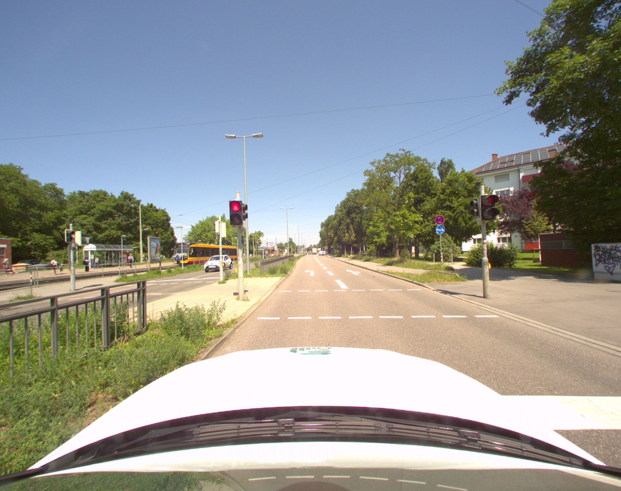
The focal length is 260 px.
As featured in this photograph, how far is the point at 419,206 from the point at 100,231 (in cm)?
6855

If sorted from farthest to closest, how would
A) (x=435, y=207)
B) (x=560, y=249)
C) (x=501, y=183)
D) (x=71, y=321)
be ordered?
(x=501, y=183) → (x=435, y=207) → (x=560, y=249) → (x=71, y=321)

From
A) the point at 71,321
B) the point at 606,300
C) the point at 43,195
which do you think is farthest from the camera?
the point at 43,195

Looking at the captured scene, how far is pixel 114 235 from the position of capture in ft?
164

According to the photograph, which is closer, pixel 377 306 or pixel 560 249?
pixel 377 306

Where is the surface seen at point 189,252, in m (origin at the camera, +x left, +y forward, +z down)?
(17.74, 37.24, 1.09)

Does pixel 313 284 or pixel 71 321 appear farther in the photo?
pixel 313 284

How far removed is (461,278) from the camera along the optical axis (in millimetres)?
10978

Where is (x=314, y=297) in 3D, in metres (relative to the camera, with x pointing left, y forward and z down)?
(-0.13, 8.43, 1.69)

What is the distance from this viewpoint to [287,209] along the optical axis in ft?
139

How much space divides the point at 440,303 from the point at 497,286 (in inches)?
142

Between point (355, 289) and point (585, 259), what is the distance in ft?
36.6

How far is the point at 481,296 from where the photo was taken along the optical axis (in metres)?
7.91

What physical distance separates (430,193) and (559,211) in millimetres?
24465

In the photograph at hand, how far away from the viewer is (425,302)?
24.2 ft

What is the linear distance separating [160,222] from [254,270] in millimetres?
60118

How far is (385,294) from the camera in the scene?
29.1ft

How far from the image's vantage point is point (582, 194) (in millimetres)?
11033

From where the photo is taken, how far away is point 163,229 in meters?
73.3

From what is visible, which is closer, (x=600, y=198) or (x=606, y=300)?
(x=606, y=300)

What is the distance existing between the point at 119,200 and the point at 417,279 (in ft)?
198

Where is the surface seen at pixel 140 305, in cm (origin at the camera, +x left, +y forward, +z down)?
(296, 438, 102)

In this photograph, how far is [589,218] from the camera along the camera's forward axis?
1113 centimetres
